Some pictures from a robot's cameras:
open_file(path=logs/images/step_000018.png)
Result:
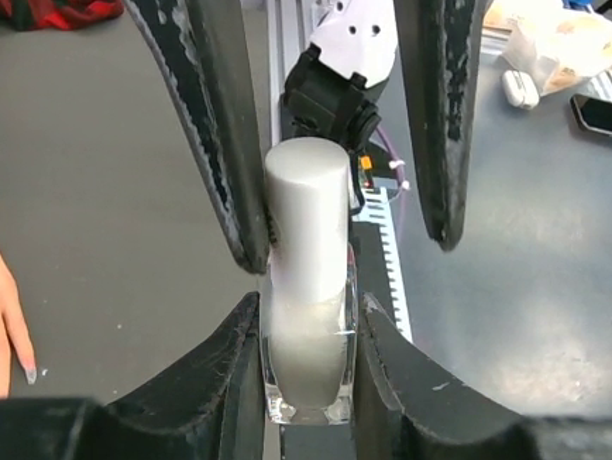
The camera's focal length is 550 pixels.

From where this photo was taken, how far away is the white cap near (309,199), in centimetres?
About 9.0 centimeters
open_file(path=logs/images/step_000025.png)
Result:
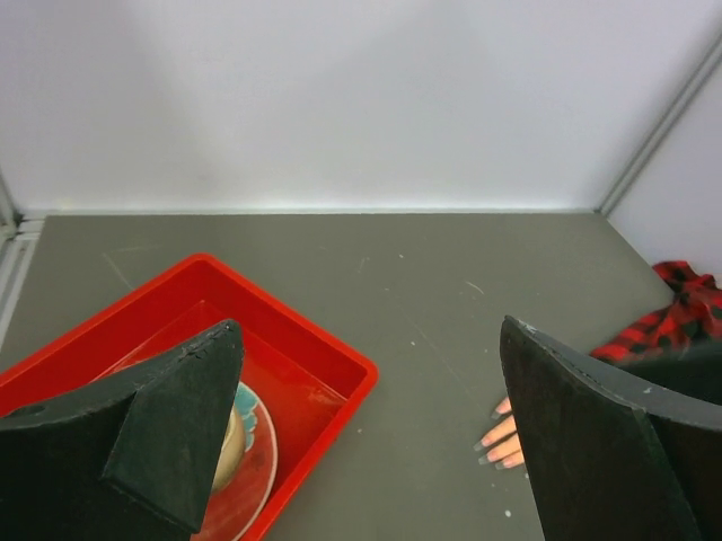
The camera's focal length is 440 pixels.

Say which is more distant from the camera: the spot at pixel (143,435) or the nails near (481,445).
The nails near (481,445)
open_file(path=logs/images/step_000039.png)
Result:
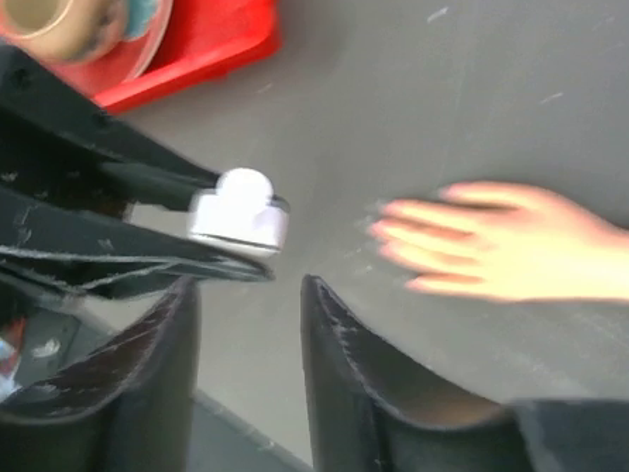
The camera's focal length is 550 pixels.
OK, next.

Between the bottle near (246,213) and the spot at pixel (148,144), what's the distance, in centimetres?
About 4.7 centimeters
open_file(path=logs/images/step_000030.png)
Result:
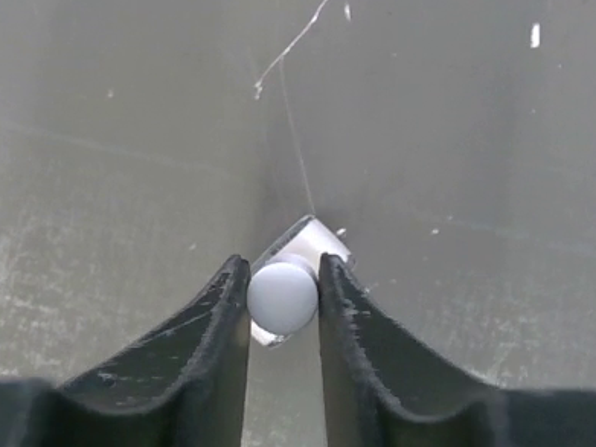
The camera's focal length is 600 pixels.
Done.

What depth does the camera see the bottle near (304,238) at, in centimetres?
About 16.8 centimeters
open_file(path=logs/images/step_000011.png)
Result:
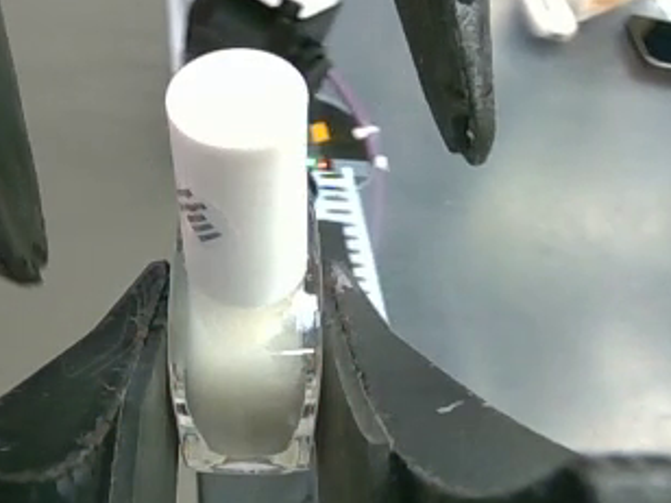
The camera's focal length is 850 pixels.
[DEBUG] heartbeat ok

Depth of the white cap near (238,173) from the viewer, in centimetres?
About 8.8 centimeters
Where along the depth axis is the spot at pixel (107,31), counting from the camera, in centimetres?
About 63.5 centimeters
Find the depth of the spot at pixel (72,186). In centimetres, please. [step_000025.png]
About 69.1 centimeters
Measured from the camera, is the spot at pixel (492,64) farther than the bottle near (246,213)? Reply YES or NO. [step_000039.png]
YES
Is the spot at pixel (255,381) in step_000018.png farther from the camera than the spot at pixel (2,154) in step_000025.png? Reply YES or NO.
NO
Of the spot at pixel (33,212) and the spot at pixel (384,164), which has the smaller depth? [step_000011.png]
The spot at pixel (33,212)
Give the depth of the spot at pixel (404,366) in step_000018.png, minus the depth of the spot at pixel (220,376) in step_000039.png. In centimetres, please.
-42.4 centimeters
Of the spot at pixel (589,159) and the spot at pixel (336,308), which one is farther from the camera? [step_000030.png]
The spot at pixel (589,159)
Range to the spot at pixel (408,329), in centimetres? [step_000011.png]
About 55.9 centimeters
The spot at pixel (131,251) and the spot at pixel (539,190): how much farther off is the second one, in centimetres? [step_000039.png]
About 23.1 centimeters
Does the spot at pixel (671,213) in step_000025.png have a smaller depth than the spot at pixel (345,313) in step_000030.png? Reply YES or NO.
NO
